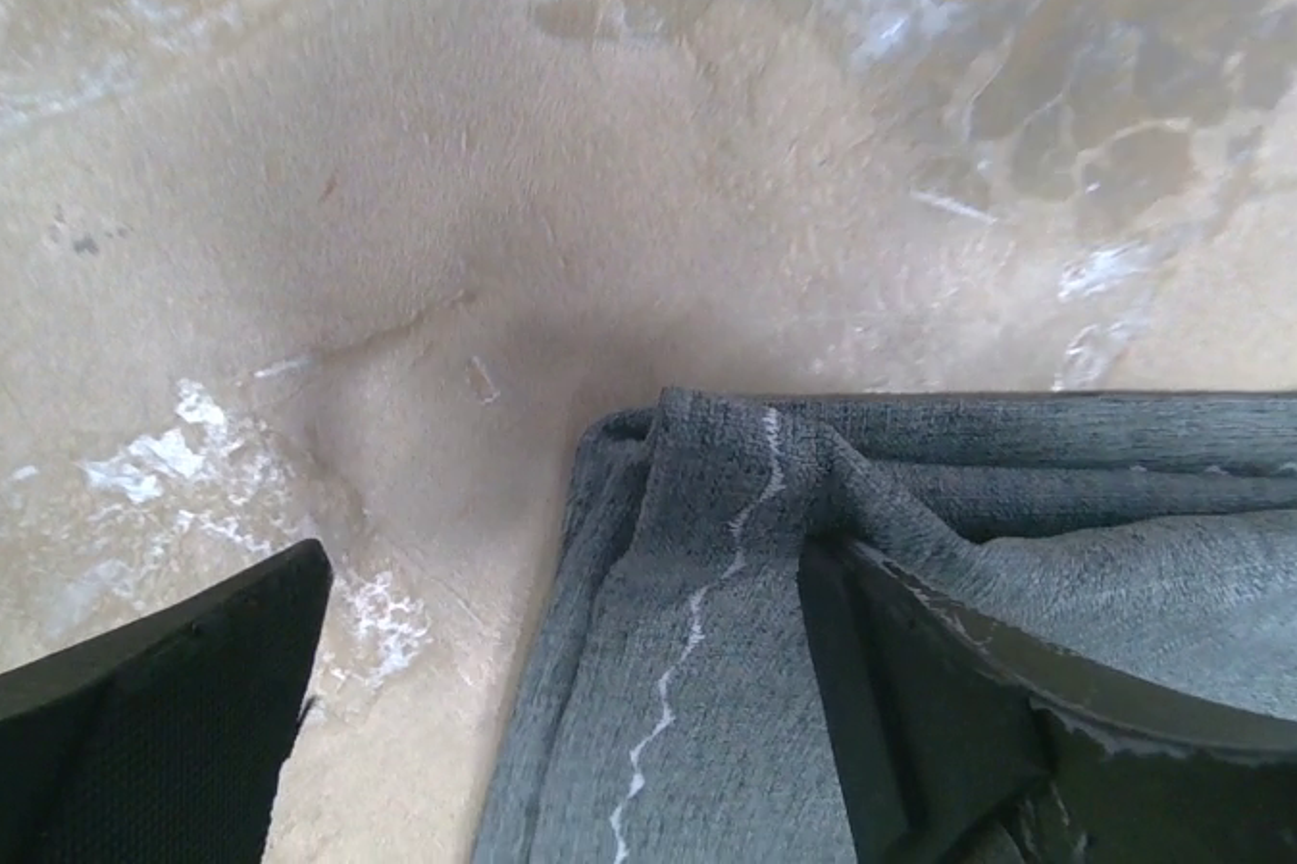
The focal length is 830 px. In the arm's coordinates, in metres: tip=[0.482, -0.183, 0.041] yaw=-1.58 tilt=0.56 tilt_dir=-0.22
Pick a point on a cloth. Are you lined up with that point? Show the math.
Cloth: pixel (1182, 532)
Where the gripper would land: (566, 498)
Offset right in the image: about 0.126 m
Offset up in the image: about -0.006 m
Image right, in the arm's axes = (cos(yaw), sin(yaw)) = (cos(-1.58), sin(-1.58)) = (-0.009, -1.000)
Image up, in the arm's axes = (-sin(yaw), cos(yaw)) = (1.000, -0.009)
Move = offset right * image right + offset up * image up = 0.126 * (-0.009, -1.000) + (-0.006) * (1.000, -0.009) = (-0.007, -0.126) m
Target = tip + move = (0.482, -0.183) + (-0.007, -0.126) = (0.475, -0.309) m
Distance to move = sqrt((-0.007)^2 + (-0.126)^2) = 0.126 m
Lined up (within 0.02 m)? 0.126 >= 0.02, so no
